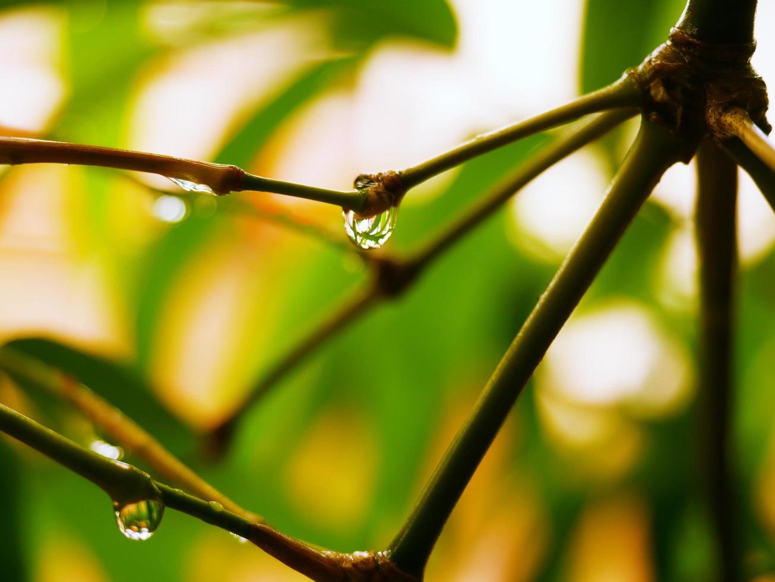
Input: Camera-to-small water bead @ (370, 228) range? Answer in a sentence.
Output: From the viewpoint of this photo, the small water bead @ (370, 228) is 3 in away.
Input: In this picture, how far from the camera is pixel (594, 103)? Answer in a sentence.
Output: The estimated depth of pixel (594, 103) from the camera is 4 in.
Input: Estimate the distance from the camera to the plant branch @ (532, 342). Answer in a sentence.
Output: From the lens, the plant branch @ (532, 342) is about 3 in away.
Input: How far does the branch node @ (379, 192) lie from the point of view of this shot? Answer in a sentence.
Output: The scene depth at the branch node @ (379, 192) is 3 in.
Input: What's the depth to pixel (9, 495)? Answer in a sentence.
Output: In this image, the depth of pixel (9, 495) is roughly 5 in.
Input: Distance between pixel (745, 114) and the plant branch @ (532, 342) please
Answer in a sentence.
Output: Going straight from pixel (745, 114) to the plant branch @ (532, 342) covers 1 in.
